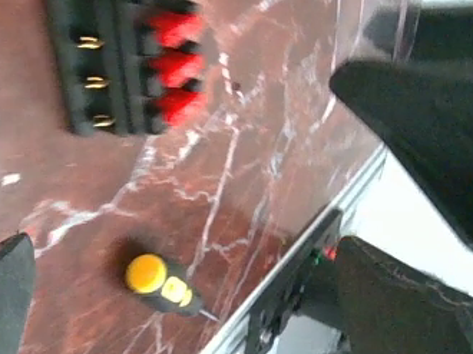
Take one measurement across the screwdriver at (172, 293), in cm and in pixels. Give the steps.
Real size ≈ 2.1 cm
Edge pixels: (165, 311), (183, 270)
Size in pixels = √((183 - 165)² + (311 - 270)²) = 45 px
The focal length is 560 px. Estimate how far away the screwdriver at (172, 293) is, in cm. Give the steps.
Depth = focal length · real size / size in pixels = 560 · 2.1 / 45 = 26.1 cm
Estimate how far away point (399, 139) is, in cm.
18.6
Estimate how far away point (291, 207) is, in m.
0.471
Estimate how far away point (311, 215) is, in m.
0.534
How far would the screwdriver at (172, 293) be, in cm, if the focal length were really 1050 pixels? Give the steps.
Depth = focal length · real size / size in pixels = 1050 · 2.1 / 45 = 49.0 cm
